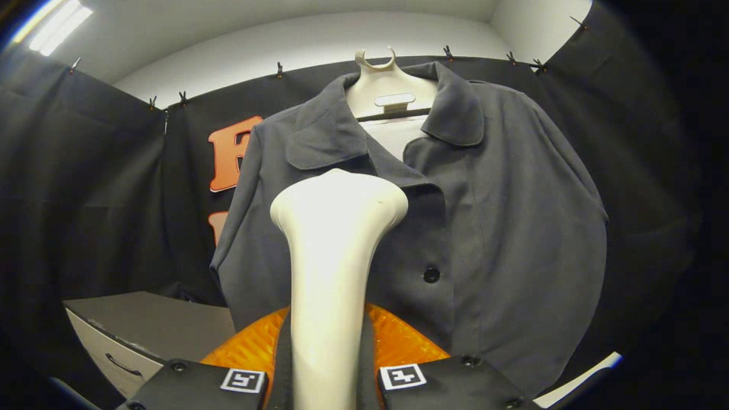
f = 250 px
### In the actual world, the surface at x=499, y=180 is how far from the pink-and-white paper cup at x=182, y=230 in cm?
no pink-and-white paper cup in view

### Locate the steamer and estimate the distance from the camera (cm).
x=329, y=276, 11.6 centimetres

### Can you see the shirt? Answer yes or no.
yes

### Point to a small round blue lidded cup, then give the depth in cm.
small round blue lidded cup not visible

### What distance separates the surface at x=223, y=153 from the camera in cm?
roughly 105.3 centimetres

